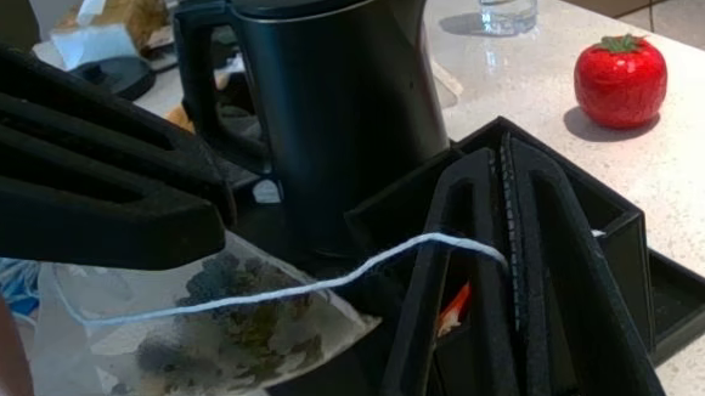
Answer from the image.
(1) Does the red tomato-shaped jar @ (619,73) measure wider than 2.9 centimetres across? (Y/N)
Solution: Y
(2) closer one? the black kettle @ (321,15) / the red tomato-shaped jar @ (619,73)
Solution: black kettle
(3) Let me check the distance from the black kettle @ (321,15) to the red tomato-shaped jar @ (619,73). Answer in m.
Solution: 0.263
